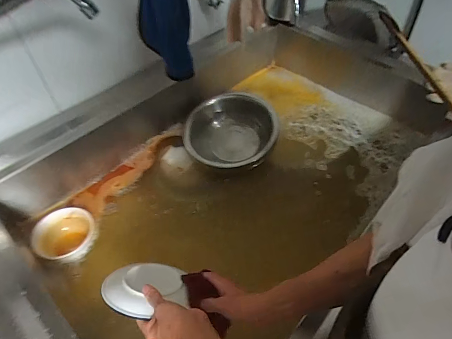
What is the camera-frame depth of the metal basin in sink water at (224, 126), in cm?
83.5
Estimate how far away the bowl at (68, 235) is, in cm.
68.9
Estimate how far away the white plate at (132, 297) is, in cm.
48.1
